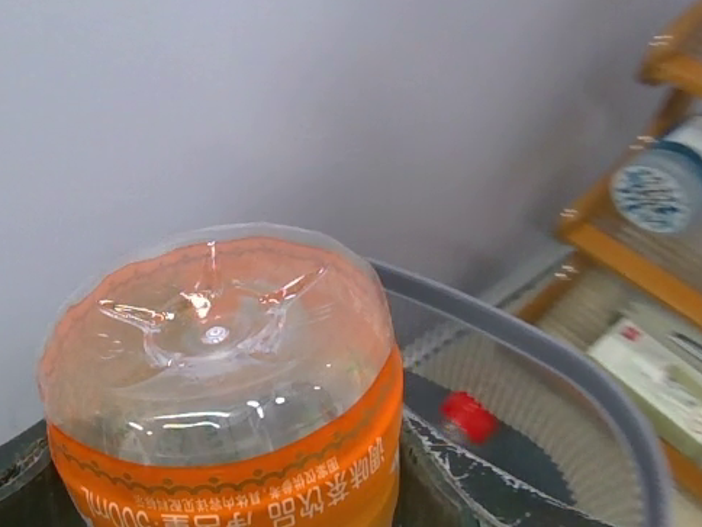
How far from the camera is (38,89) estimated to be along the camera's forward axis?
241 mm

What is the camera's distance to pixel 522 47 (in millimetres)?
446

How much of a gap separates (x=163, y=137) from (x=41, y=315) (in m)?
0.122

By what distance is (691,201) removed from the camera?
474 millimetres

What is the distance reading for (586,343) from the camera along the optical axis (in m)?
0.625

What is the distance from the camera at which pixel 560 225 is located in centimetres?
51.7

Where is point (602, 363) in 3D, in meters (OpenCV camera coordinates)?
(0.215, 0.088, 0.564)

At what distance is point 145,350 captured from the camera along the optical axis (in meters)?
0.104

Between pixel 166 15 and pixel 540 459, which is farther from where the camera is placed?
pixel 540 459

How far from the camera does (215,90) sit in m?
0.302

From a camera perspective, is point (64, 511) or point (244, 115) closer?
point (64, 511)

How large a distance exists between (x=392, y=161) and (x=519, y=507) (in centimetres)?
37.4

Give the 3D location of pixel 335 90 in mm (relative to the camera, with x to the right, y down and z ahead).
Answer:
(-10, -96, 359)

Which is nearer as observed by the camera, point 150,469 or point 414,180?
point 150,469

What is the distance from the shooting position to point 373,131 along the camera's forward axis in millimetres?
406

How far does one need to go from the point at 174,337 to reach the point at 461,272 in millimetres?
546

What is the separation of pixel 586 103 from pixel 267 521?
0.537 metres
